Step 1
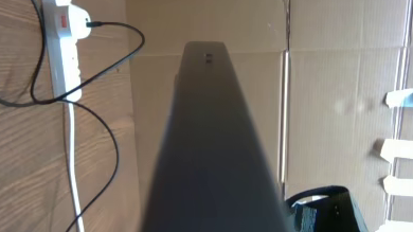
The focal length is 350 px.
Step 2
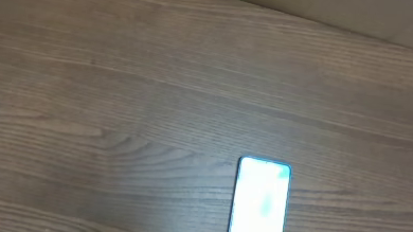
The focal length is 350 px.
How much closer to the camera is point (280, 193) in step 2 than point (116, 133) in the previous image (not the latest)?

393mm

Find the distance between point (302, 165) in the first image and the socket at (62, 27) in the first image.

772mm

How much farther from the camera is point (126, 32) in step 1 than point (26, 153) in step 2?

526mm

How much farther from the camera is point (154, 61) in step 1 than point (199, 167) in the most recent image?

531mm

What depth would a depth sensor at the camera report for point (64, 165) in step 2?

446mm

